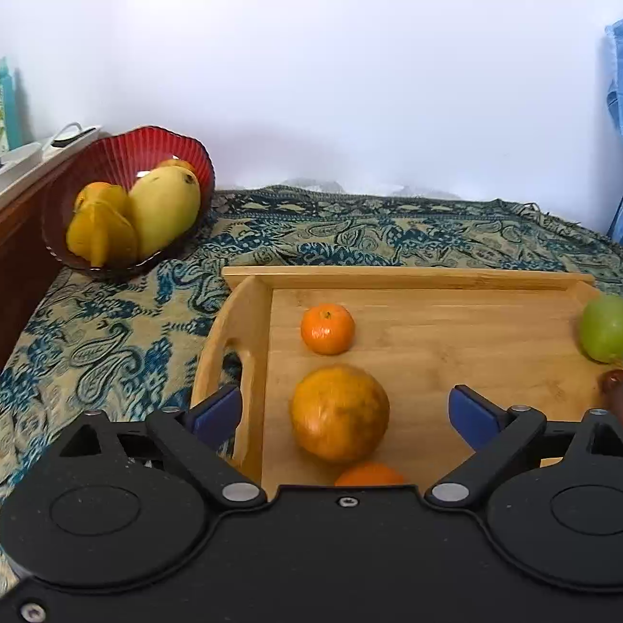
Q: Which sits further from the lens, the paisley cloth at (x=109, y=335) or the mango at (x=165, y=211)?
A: mango
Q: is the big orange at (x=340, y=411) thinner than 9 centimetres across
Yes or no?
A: Yes.
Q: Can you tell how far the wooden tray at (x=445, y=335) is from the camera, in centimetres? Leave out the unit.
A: 27.2
